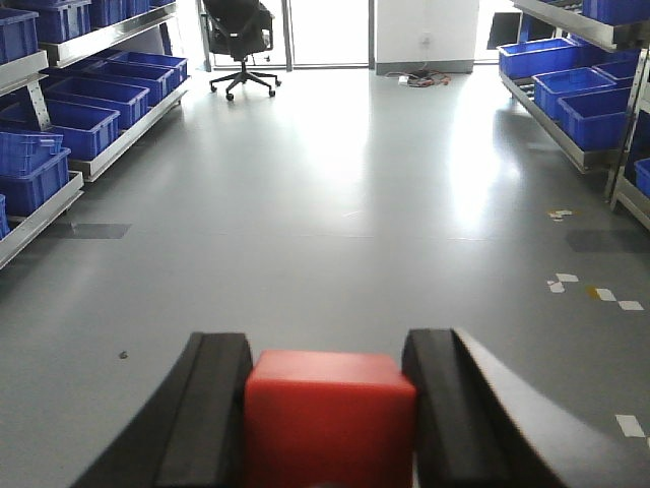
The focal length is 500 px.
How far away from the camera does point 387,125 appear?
3.471m

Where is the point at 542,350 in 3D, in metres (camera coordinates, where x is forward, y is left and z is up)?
(1.523, -0.653, -0.373)

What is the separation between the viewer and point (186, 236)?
222.2 cm

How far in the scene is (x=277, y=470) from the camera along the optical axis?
0.097m

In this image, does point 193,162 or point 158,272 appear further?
point 193,162

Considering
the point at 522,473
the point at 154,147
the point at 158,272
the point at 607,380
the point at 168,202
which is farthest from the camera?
the point at 154,147

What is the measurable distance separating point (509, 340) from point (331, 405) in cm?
160.7

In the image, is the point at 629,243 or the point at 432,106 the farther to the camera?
the point at 432,106

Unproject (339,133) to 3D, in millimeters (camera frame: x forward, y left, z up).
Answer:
(3361, -94, 622)

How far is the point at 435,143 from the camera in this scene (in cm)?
311.9

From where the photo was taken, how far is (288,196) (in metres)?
2.546

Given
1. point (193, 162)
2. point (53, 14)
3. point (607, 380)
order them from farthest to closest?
1. point (193, 162)
2. point (53, 14)
3. point (607, 380)

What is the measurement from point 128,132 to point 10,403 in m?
1.739

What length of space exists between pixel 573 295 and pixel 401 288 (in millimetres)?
583

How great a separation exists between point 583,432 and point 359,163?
2.856m

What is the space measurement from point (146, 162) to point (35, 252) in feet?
3.359

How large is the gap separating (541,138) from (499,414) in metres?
3.343

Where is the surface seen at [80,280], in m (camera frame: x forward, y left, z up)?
(1.952, 0.946, -0.207)

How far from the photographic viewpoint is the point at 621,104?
2.524m

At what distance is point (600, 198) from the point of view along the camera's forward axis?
2.372m

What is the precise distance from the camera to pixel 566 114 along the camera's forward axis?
2.478 meters

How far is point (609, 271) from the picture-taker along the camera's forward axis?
73.10 inches
